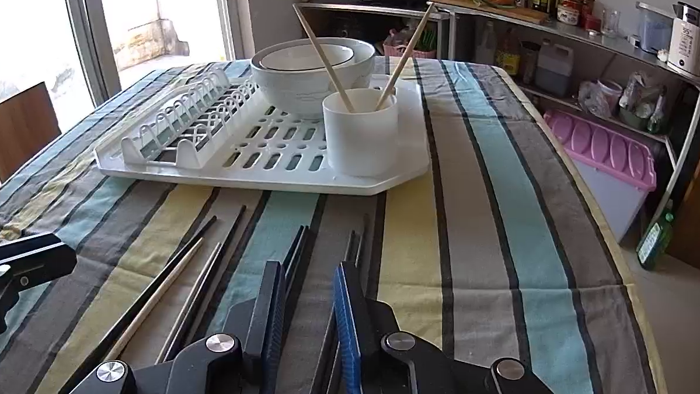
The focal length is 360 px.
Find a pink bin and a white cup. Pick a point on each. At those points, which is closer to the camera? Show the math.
Pink bin: pixel (615, 166), depth ≈ 91.1 cm
White cup: pixel (362, 137), depth ≈ 29.9 cm
Depths: 29.9 < 91.1
Closer: white cup
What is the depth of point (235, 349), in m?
0.076
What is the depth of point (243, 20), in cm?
145.4
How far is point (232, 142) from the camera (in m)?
0.407
